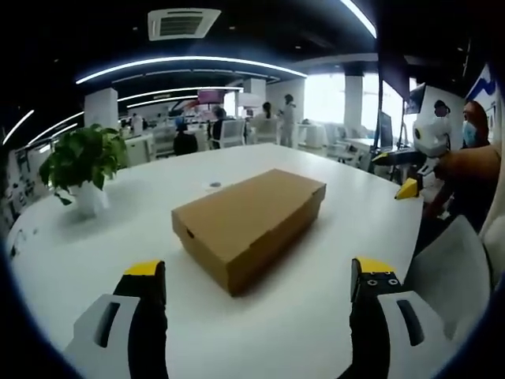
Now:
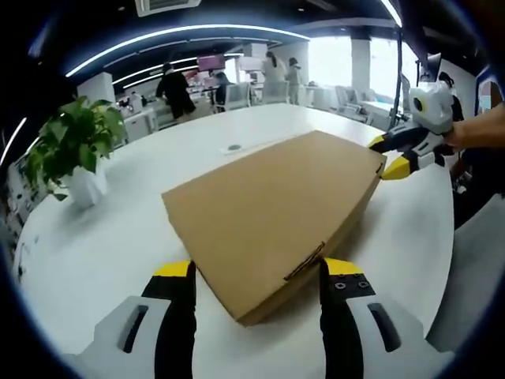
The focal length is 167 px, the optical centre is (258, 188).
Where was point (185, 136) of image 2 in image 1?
[178, 170]
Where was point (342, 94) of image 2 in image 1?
[333, 131]
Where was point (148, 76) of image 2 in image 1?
[151, 99]
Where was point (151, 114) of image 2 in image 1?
[150, 140]
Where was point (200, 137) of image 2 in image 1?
[191, 172]
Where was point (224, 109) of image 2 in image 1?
[219, 144]
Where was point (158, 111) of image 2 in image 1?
[157, 138]
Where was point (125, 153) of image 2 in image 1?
[126, 178]
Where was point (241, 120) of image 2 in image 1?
[228, 159]
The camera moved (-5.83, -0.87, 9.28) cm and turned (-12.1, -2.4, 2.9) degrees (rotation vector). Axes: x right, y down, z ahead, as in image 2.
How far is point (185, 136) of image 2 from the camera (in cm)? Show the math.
In image 1: (178, 170)
Lens distortion: too large to triangulate
Estimated depth: about 62.3 cm
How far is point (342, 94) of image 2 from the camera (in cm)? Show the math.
In image 1: (333, 131)
Lens distortion: too large to triangulate
Estimated depth: about 250.3 cm
